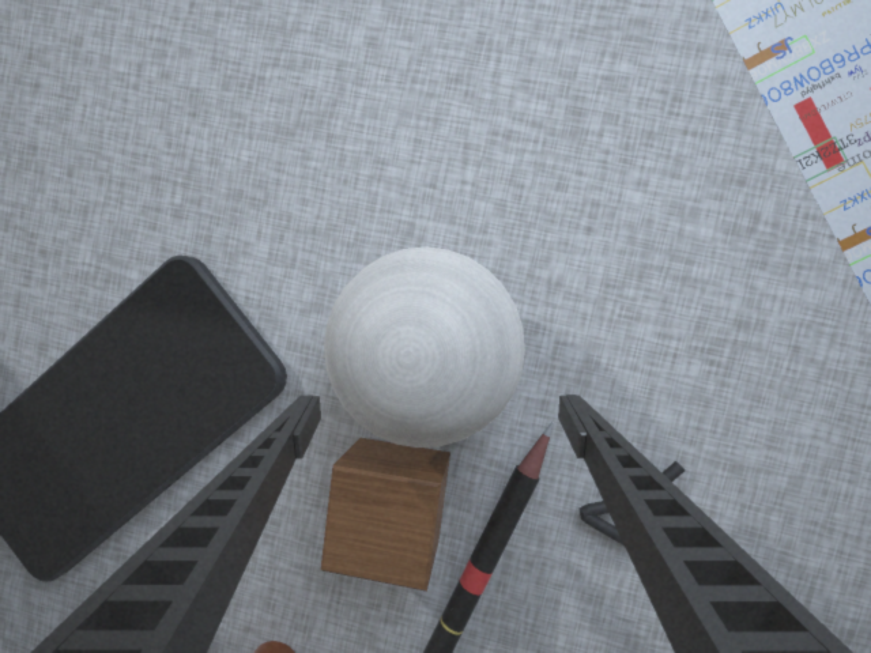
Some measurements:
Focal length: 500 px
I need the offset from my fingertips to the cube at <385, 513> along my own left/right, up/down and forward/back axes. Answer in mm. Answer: 18 to the left, 45 down, 9 forward
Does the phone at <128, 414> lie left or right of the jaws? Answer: left
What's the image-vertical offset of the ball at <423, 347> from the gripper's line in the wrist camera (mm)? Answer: 20 up
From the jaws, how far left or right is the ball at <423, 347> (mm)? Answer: 4 to the left
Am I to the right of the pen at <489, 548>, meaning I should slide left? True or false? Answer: false
